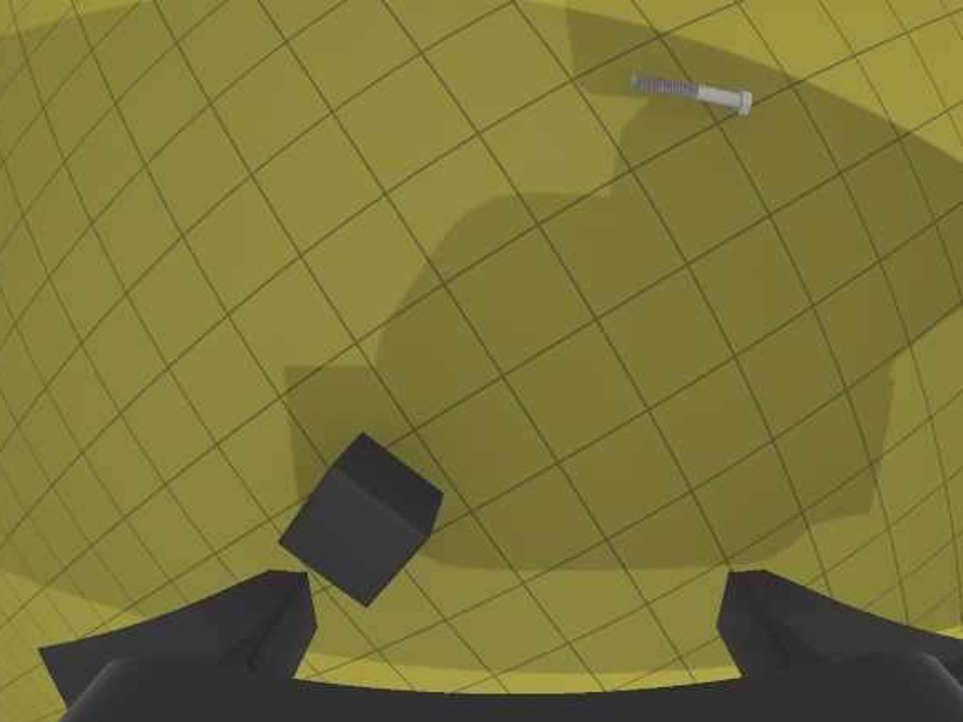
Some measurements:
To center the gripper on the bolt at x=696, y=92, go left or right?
right
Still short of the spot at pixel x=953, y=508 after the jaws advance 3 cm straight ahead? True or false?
false
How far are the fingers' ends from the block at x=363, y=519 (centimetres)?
about 3.3 cm
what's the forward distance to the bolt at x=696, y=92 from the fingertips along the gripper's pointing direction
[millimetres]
about 15 mm
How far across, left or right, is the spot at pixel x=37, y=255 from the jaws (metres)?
left: 0.124 m
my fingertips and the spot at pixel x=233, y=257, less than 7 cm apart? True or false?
false
